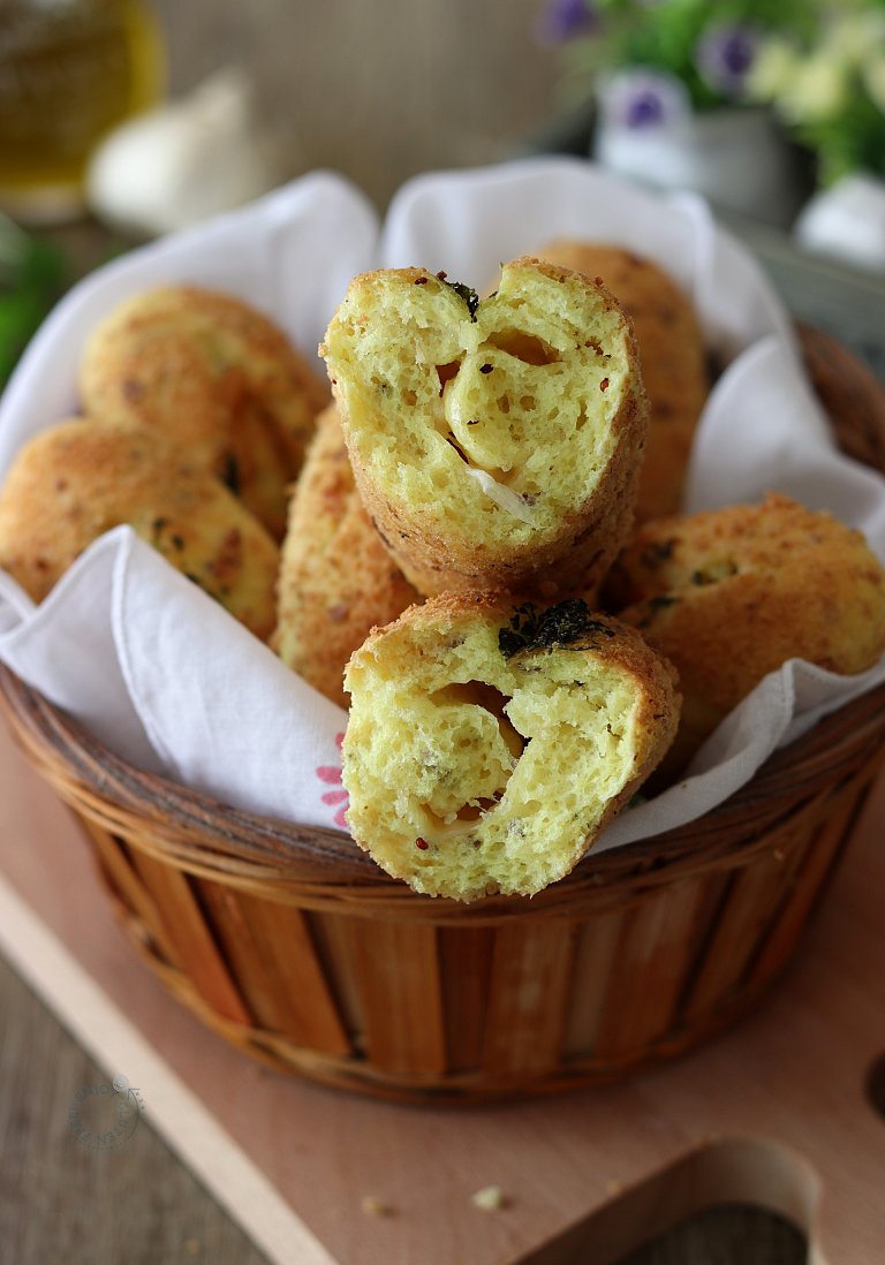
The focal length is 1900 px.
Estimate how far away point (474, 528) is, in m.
0.313
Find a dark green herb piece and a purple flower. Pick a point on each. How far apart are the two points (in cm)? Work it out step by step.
Dark green herb piece: at (552, 629), depth ≈ 31.9 cm
Purple flower: at (643, 100), depth ≈ 62.5 cm
Offset across the image ≈ 18.1 cm
Depth offset = 62.5 - 31.9 = 30.6 cm
Distance = sqrt(offset across the image^2 + depth offset^2) = sqrt(18.1^2 + 30.6^2) = 35.6 cm
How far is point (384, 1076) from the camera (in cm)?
40.2
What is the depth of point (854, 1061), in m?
0.412
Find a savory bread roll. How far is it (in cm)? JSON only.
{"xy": [490, 424], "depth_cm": 31.0}
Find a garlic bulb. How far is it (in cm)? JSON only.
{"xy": [184, 160], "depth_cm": 68.2}
